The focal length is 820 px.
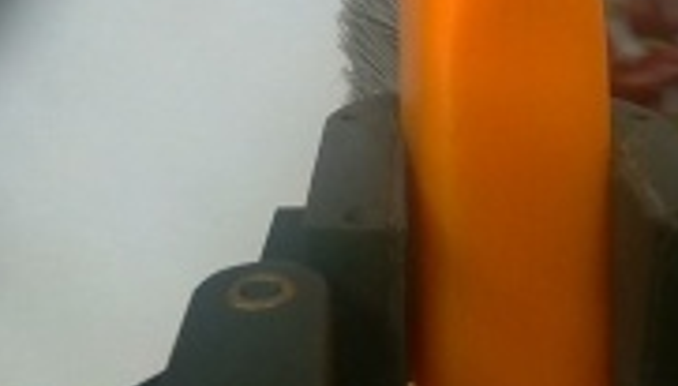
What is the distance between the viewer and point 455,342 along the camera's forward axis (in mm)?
82

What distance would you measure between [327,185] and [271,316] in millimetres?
17

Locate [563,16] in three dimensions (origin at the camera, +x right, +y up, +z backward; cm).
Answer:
(2.1, 1.6, -7.4)

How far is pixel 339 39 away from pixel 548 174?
11.8 centimetres

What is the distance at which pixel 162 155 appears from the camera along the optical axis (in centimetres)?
21.5

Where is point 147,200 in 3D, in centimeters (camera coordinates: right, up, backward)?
(-4.8, -0.2, -21.6)

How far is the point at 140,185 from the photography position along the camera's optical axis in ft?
0.715

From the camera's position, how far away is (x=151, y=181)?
216 mm

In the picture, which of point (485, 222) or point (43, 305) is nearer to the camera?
point (485, 222)

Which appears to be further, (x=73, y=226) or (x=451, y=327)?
(x=73, y=226)

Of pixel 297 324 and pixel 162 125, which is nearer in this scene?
pixel 297 324

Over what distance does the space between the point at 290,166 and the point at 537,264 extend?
0.383 ft

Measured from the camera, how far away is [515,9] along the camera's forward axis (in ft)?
0.238

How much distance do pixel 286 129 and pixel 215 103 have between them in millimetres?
24

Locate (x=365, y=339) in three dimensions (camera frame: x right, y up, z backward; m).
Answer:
(0.003, -0.013, -0.076)

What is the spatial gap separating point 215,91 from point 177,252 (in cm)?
4.1

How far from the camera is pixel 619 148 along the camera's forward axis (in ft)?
0.276

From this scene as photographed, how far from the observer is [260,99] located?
7.85 inches

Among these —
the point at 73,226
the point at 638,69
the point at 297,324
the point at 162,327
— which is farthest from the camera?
the point at 73,226

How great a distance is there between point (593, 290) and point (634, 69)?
0.081 metres

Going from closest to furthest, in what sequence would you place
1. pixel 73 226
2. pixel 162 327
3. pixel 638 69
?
pixel 638 69
pixel 162 327
pixel 73 226

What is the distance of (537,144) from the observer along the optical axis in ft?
0.249

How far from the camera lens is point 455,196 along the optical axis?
78 mm
